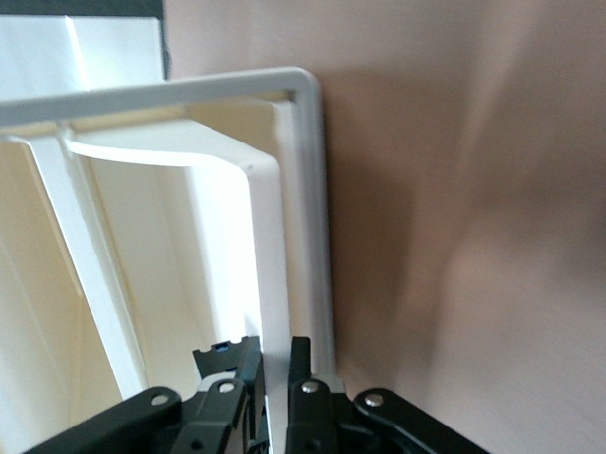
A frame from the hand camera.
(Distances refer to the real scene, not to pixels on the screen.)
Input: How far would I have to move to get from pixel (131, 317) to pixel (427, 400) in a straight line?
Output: It comes to 19.7cm.
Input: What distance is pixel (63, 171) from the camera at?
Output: Somewhere near 19.3cm.
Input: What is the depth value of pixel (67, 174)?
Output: 19.4cm or so.
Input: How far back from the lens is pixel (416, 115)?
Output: 18.4cm from the camera.
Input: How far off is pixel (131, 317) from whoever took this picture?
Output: The camera is 25.5cm from pixel (131, 317).
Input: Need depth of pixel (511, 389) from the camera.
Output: Pixel (511, 389) sits about 16.9cm away.
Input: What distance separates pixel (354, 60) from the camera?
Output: Roughly 21.6cm.
